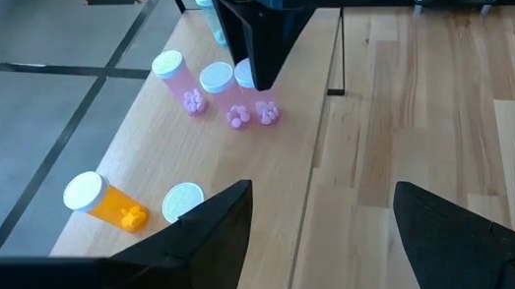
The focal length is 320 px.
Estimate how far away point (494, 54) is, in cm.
47.4
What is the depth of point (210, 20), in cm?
32.8
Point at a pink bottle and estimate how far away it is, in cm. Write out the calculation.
Pixel: (170, 69)
Endpoints: (161, 54), (203, 111)
Size in pixels = sqrt((203 - 161)**2 + (111 - 54)**2) = 71 px
True size ~ 6.3 cm
Depth = focal length * true size / size in pixels = 320 * 6.3 / 71 = 28.4 cm
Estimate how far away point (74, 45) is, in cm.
214.9
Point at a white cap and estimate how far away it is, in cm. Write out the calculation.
Pixel: (85, 192)
Endpoints: (69, 207), (100, 176)
Size in pixels = sqrt((100 - 69)**2 + (207 - 176)**2) = 44 px
True size ~ 2.7 cm
Depth = focal length * true size / size in pixels = 320 * 2.7 / 44 = 19.6 cm
